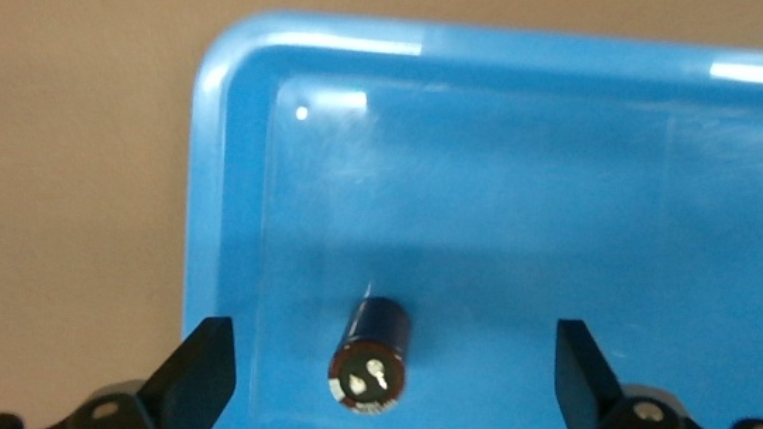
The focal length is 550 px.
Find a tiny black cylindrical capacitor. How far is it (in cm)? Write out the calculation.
Pixel: (365, 376)
Opposite edges: (336, 352), (403, 358)
Size in pixels = √((403 − 336)² + (358 − 352)²) = 67 px
Real size ≈ 2.5 cm
Depth = focal length × real size / size in pixels = 550 × 2.5 / 67 = 20.5 cm
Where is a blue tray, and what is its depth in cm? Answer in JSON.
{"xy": [507, 182], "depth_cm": 24.4}
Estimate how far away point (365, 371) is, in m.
0.20
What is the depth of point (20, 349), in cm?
25.7
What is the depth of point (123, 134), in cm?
24.7
